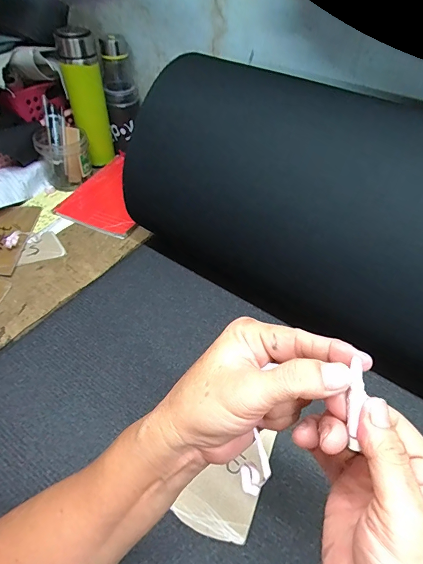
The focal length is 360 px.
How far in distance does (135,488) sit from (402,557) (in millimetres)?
143

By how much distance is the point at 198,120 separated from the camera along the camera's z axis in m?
0.436

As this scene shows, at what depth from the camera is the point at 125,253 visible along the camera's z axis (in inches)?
22.63

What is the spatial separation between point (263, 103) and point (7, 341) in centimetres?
43.5

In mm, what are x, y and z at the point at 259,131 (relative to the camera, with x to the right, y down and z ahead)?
(60, -191, 462)

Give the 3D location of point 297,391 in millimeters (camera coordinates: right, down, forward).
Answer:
(42, 53, 176)

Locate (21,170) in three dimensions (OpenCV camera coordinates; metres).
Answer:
(-0.345, -0.203, 0.660)

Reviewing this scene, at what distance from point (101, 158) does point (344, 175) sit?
18.48 inches

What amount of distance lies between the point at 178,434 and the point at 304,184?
0.421m

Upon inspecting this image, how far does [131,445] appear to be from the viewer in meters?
0.213

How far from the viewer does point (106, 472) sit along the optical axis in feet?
0.723

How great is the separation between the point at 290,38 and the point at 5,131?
490mm

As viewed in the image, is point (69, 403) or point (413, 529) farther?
point (69, 403)

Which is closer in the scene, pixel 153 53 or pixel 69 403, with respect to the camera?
pixel 69 403

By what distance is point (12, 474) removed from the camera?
358 millimetres

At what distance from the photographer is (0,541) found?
0.241m

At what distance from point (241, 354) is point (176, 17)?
58.9 centimetres

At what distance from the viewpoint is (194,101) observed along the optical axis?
423mm

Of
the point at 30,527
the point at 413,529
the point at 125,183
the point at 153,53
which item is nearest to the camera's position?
the point at 413,529

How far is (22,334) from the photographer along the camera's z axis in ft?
1.528

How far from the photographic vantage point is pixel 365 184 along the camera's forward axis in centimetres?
53.8

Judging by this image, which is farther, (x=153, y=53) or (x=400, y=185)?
(x=153, y=53)

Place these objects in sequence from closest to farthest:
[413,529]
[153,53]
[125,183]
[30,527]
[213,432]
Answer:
[413,529] < [213,432] < [30,527] < [125,183] < [153,53]
